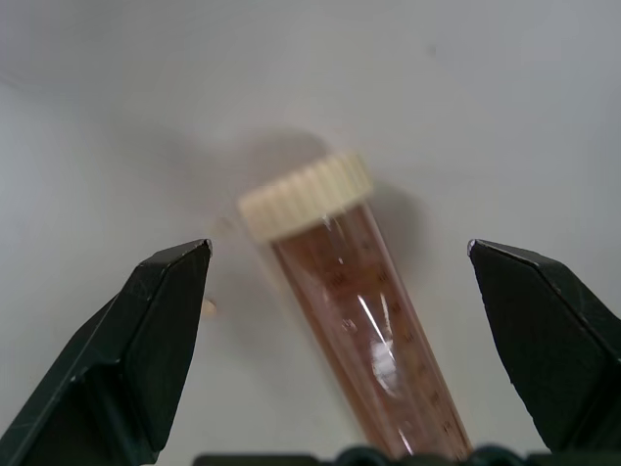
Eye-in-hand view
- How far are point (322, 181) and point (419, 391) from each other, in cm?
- about 7 centimeters
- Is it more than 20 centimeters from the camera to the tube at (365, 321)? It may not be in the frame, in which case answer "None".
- no
